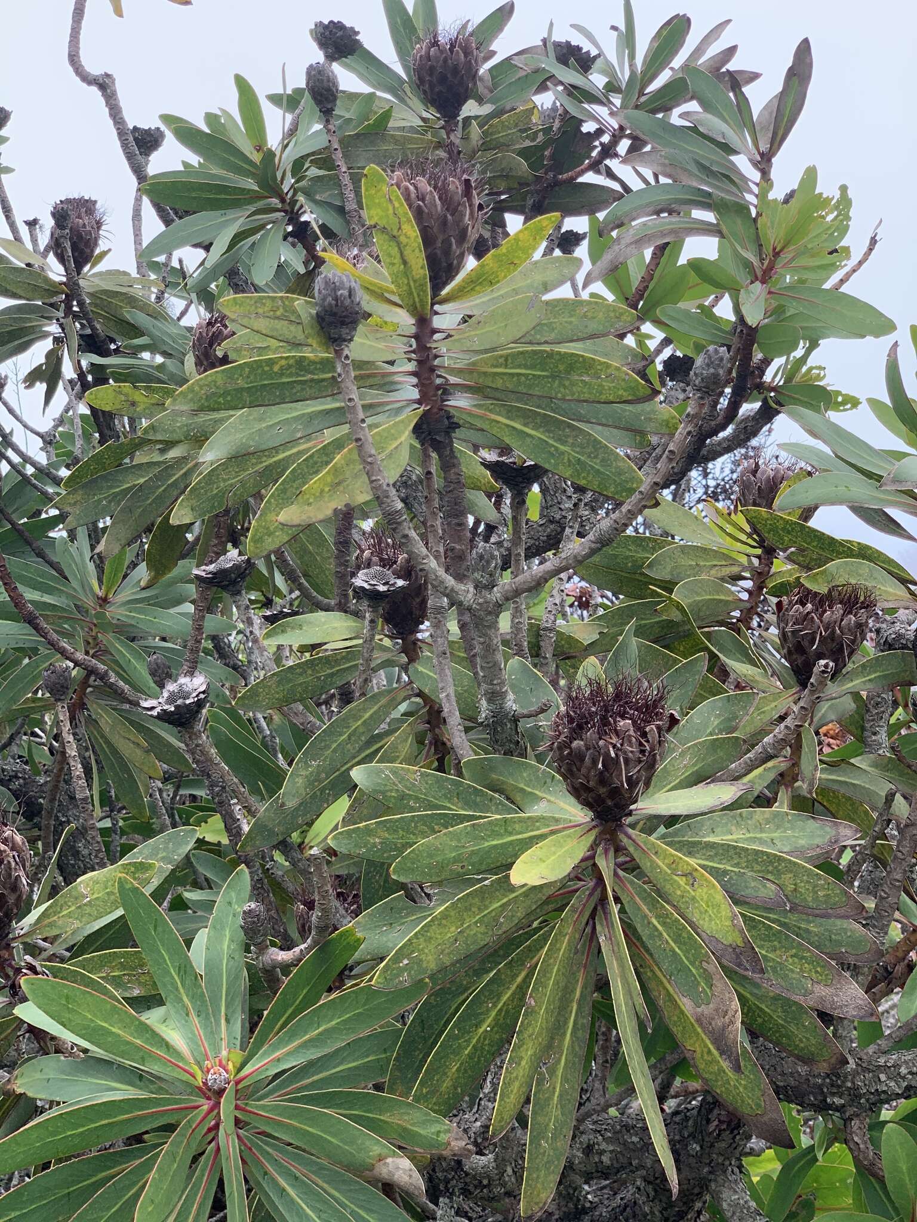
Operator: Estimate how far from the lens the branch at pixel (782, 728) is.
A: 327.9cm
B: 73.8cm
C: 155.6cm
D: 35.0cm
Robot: B
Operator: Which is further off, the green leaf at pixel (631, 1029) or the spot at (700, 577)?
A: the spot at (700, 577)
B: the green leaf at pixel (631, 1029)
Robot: A
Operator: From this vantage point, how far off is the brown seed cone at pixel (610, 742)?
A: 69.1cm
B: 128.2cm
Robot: A
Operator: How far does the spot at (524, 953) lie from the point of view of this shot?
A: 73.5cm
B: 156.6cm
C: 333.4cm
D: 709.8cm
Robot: A
